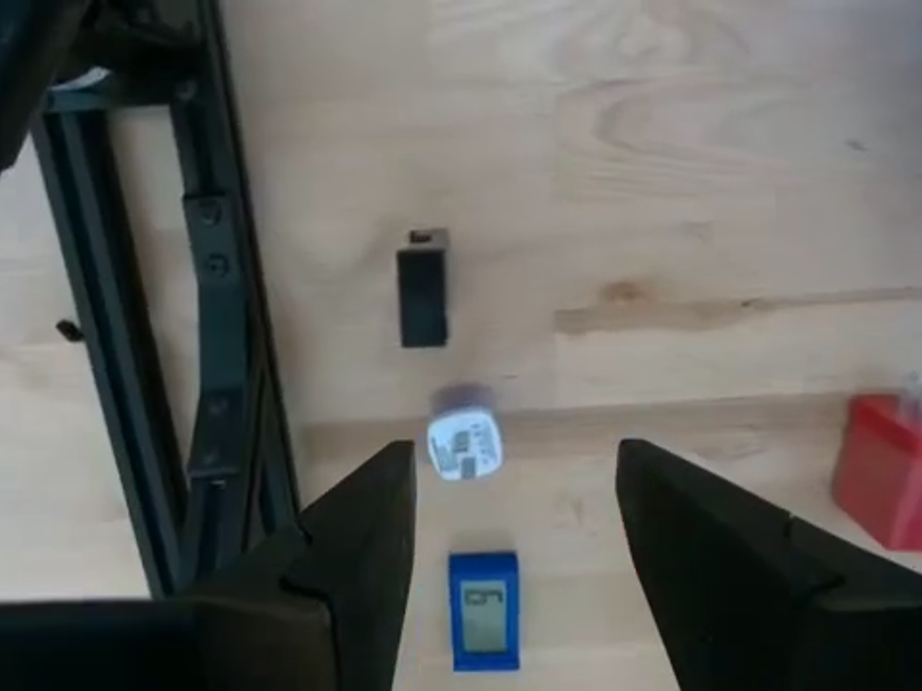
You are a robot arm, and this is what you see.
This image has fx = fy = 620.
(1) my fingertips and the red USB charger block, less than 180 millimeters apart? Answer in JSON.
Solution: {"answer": false}
